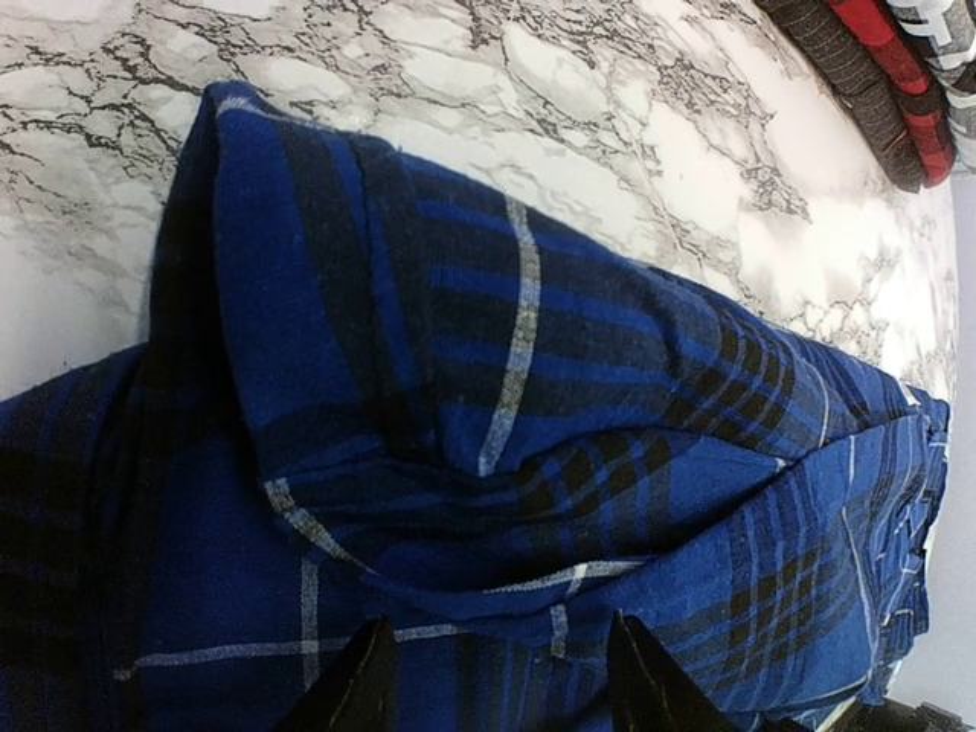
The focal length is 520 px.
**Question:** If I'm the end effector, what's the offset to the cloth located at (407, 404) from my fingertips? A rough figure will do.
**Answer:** 1 in to the left, 2 in up and 0 in back in the hand's frame.

